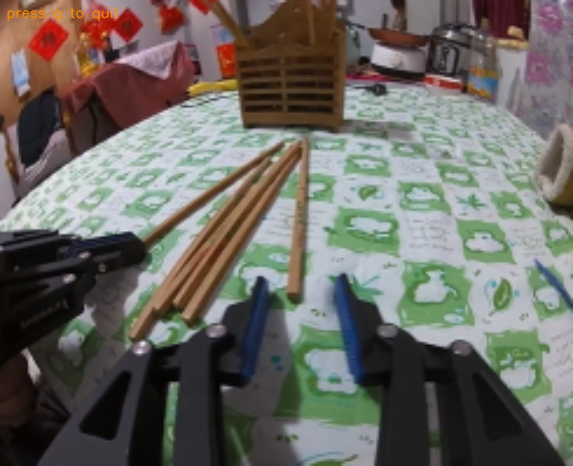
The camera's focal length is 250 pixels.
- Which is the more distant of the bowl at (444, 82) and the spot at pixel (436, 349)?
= bowl at (444, 82)
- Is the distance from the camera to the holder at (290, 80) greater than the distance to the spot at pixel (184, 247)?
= Yes.
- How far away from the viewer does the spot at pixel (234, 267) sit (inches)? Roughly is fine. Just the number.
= 6
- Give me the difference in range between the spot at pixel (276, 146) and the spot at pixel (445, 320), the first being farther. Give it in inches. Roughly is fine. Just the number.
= 6
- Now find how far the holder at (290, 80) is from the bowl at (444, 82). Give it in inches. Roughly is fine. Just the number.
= 21
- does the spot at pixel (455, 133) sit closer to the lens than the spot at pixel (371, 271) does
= No.
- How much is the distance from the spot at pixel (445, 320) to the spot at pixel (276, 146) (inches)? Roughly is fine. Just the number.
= 9
